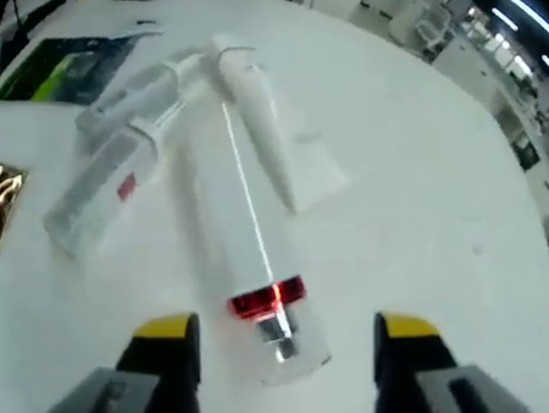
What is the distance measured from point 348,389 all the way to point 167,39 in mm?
362

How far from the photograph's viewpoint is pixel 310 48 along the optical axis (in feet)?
0.98

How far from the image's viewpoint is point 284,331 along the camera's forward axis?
114mm

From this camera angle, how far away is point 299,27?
1.065ft

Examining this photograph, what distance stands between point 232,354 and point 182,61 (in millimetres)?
217

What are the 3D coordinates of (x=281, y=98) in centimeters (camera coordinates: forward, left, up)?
(20.7, -0.5, 9.3)

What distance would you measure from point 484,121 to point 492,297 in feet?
1.76

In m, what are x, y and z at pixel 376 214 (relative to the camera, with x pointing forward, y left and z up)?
(0.204, -0.086, -0.007)

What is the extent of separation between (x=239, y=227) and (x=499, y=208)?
0.43 meters

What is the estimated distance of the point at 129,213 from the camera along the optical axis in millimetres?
142

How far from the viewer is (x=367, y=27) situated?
238.0 cm

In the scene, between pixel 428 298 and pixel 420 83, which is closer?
pixel 428 298

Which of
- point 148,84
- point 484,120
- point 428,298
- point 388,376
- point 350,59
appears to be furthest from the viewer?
point 484,120

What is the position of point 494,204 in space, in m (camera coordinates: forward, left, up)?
(0.310, -0.366, 0.003)

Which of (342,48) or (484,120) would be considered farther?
(484,120)

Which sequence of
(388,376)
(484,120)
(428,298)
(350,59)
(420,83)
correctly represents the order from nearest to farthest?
(388,376), (428,298), (350,59), (420,83), (484,120)

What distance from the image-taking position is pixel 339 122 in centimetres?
24.1

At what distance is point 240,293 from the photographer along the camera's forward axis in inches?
4.47

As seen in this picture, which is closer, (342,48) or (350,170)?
(350,170)

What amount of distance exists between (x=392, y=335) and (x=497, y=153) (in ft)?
2.03

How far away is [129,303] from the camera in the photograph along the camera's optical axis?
0.395 feet

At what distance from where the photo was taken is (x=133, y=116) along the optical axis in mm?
141

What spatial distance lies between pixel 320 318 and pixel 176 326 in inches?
3.79
